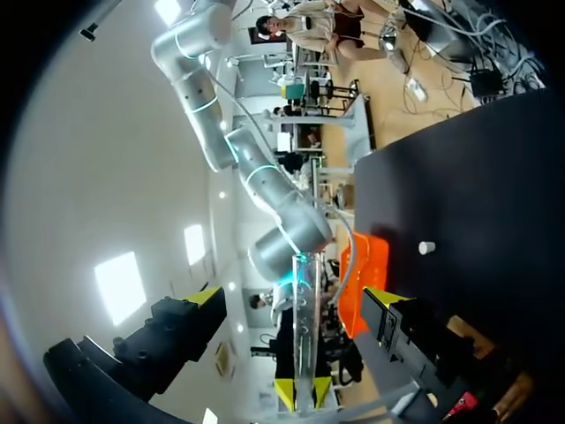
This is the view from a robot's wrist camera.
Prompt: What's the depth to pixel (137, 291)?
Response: About 133.9 centimeters.

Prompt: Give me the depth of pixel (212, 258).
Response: Roughly 378.0 centimeters from the viewpoint.

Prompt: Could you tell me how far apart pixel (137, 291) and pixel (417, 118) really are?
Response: About 299.2 centimeters.

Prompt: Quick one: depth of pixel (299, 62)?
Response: 253.8 centimeters, roughly.

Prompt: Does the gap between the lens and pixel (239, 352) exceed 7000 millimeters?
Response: no

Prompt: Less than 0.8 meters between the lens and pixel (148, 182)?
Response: no

